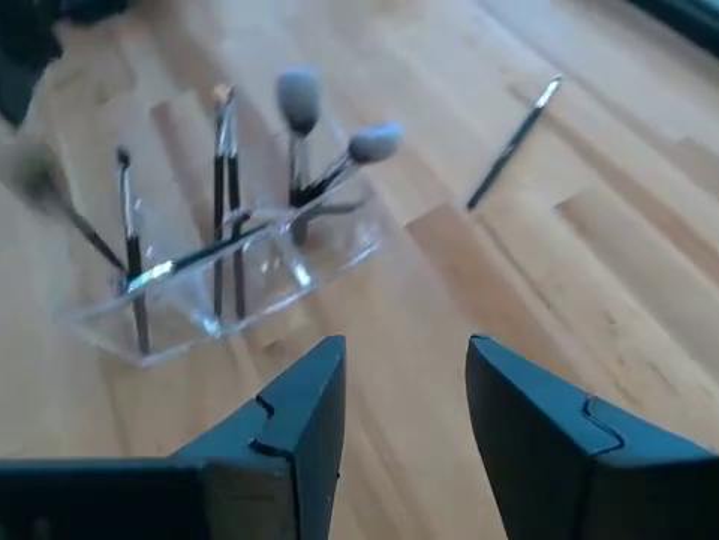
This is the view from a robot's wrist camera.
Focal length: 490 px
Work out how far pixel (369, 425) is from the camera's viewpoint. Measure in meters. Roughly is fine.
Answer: approx. 0.28 m
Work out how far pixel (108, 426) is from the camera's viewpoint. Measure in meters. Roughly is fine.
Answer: approx. 0.31 m
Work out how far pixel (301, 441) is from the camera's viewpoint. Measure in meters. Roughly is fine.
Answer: approx. 0.06 m
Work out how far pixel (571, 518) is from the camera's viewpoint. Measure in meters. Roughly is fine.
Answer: approx. 0.06 m
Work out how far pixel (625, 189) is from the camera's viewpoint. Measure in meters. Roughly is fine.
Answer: approx. 0.32 m
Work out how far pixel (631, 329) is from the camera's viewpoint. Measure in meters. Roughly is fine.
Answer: approx. 0.28 m
